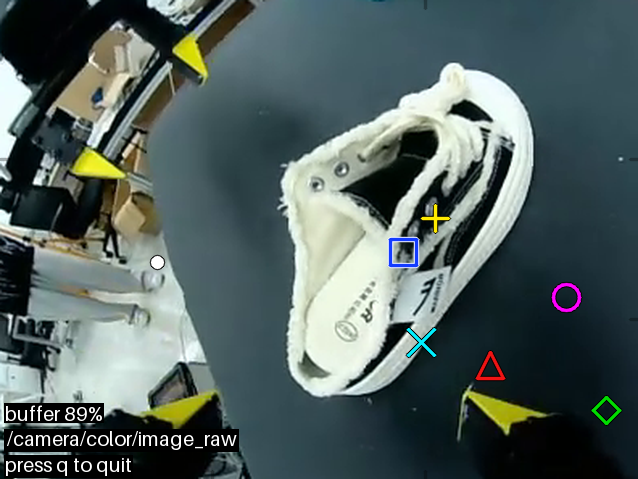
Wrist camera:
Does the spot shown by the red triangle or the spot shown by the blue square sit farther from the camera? the spot shown by the red triangle
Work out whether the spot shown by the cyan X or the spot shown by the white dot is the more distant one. the spot shown by the white dot
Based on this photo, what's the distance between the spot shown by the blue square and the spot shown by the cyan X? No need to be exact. 9 cm
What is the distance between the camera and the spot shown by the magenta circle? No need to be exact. 18 cm
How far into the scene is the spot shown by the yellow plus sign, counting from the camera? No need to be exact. 17 cm
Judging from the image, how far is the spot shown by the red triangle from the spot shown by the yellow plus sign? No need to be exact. 11 cm
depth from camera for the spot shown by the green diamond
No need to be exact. 14 cm
